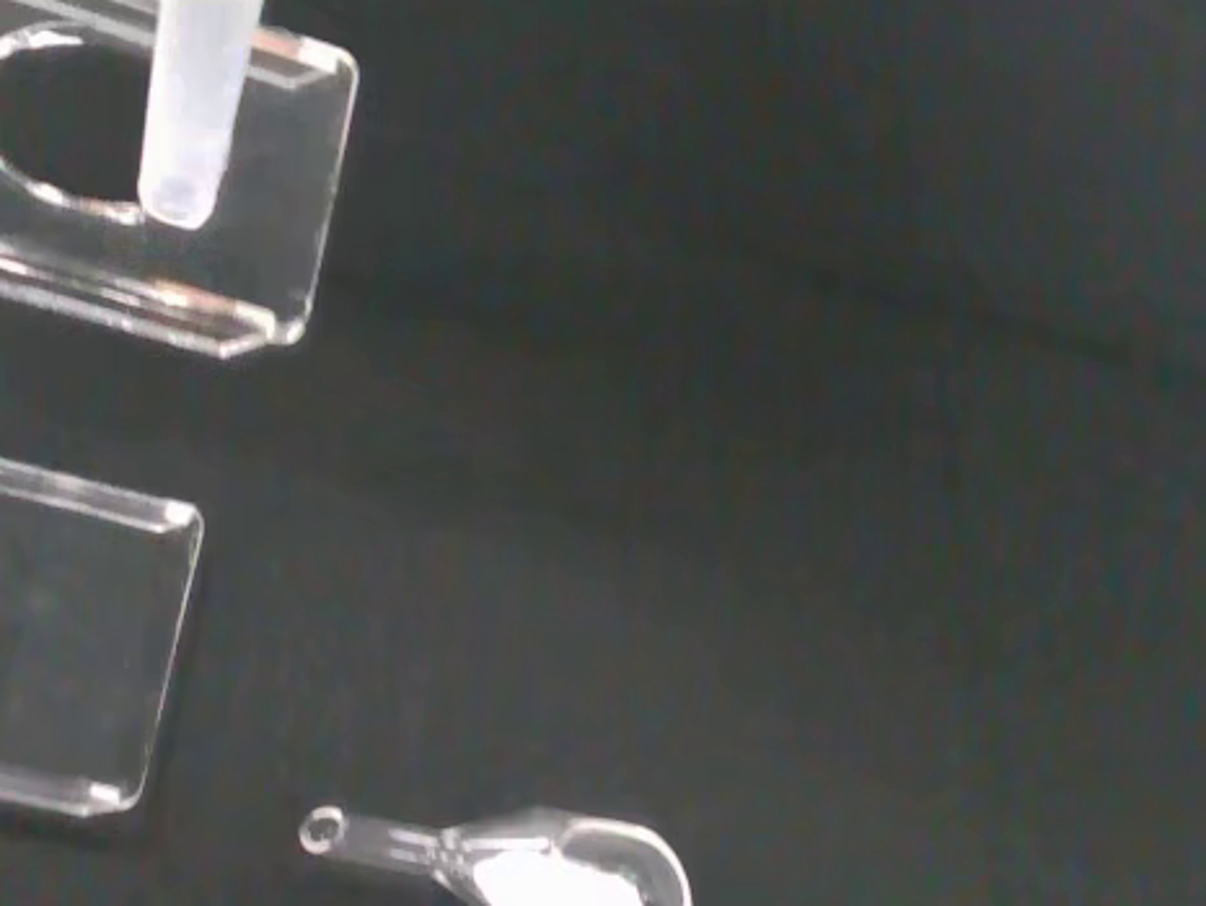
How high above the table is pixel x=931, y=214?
0.000 m.
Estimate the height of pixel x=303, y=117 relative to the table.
0.187 m.
